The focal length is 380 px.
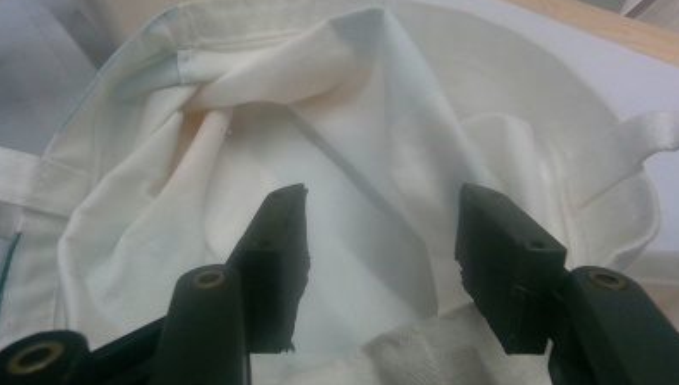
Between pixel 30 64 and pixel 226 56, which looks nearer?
pixel 226 56

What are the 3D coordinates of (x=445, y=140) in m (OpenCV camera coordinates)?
(0.043, -0.021, 0.151)

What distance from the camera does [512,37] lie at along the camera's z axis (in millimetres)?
181

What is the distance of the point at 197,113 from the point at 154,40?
49 mm

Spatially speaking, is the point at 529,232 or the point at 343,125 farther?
the point at 343,125

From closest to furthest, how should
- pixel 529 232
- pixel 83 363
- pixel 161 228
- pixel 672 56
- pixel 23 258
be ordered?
pixel 83 363 < pixel 529 232 < pixel 23 258 < pixel 161 228 < pixel 672 56

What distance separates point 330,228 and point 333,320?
54mm

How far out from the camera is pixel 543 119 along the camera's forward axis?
0.562 feet

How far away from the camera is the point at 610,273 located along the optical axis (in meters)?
0.066

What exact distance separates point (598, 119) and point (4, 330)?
0.860 ft

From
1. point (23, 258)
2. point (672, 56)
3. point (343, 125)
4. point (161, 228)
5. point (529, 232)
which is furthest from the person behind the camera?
point (672, 56)

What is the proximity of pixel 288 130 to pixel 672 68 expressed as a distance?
32.5 centimetres

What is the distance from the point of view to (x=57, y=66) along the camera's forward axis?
1.176ft

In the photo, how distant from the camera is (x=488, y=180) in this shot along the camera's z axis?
12.9 cm

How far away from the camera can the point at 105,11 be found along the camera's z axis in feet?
0.933

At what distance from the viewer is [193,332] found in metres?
0.054

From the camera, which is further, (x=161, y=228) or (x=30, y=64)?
(x=30, y=64)

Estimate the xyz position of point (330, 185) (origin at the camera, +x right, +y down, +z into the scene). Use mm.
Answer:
(-6, -4, 240)

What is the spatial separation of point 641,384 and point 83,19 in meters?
0.522

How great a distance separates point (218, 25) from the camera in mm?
221

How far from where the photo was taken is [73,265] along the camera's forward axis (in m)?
0.175

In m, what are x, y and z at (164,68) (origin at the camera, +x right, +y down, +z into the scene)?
(-0.102, -0.073, 0.221)
